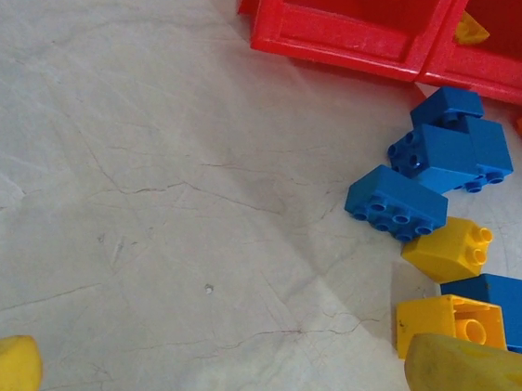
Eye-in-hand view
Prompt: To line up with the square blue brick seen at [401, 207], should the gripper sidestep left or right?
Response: Right

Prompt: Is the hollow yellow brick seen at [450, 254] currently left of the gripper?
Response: No

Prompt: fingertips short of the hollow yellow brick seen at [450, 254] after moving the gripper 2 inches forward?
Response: Yes

